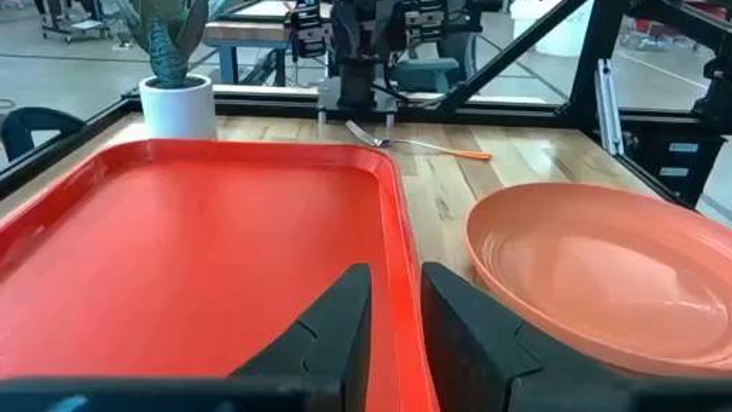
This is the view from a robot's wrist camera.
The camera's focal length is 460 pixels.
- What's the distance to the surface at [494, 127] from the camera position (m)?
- 0.748 m.
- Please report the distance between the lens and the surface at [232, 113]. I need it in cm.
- 75.5 cm.
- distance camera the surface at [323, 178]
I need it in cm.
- 54.3 cm.
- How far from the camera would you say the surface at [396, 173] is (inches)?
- 20.1 in.
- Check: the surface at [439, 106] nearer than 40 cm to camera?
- No.
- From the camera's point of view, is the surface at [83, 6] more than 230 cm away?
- Yes.
